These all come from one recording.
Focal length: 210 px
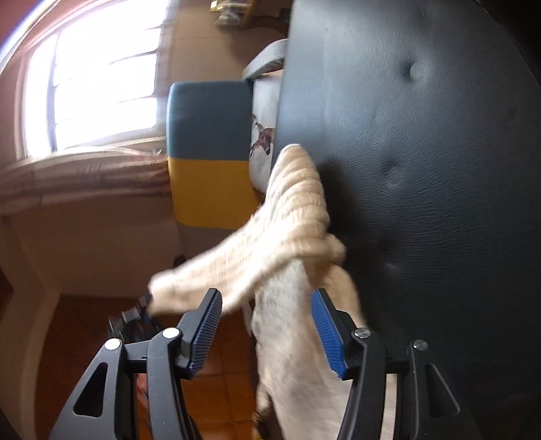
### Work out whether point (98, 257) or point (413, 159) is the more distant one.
point (98, 257)

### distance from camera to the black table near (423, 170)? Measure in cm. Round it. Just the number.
9

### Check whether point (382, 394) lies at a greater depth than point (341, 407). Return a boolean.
False

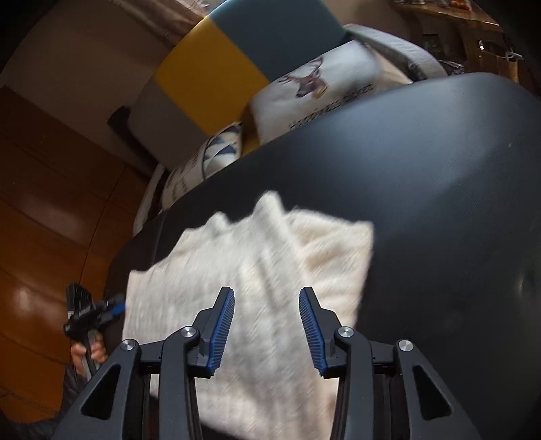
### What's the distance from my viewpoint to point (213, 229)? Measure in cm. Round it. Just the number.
31

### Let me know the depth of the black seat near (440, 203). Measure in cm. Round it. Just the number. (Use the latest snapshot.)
14

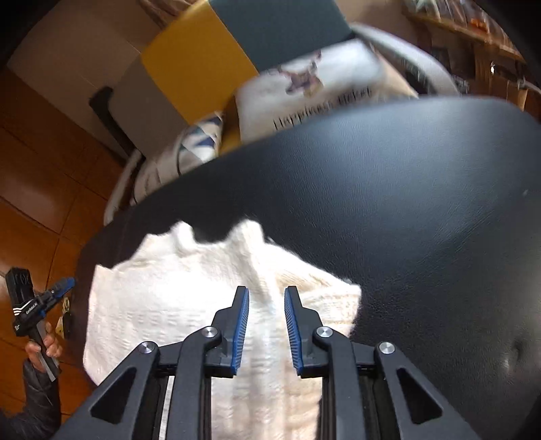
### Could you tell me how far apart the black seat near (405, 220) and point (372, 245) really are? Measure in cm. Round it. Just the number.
4

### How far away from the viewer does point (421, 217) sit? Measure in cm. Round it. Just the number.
14

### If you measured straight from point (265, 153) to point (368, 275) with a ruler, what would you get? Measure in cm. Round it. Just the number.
20

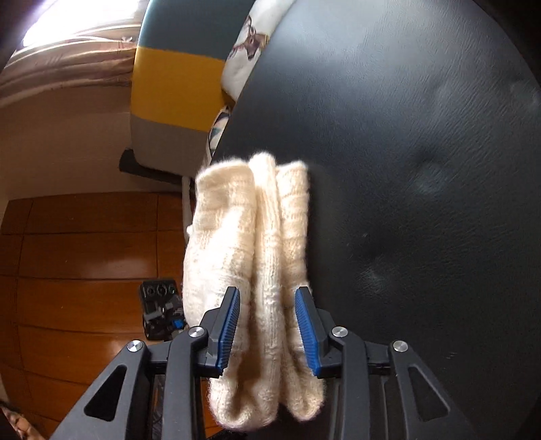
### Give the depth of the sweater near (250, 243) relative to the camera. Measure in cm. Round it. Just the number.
13

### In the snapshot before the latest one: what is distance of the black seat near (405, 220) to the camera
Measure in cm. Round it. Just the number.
14

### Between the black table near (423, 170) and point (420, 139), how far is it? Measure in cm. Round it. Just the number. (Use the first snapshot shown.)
2

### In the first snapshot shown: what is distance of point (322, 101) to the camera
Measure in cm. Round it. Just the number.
19

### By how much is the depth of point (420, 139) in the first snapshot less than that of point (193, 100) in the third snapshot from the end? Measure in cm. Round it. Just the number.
64

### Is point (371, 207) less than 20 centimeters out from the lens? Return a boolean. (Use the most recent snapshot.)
True

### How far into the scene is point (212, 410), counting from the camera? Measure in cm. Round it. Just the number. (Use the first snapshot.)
99

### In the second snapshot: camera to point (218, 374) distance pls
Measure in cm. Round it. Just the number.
20

